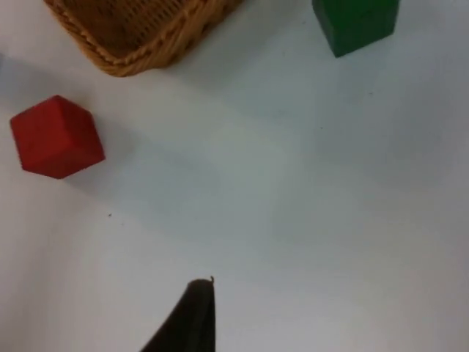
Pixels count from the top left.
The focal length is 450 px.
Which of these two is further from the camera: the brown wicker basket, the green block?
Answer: The brown wicker basket
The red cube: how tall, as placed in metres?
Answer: Approx. 0.052 m
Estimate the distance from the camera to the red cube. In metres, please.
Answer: Approx. 0.358 m
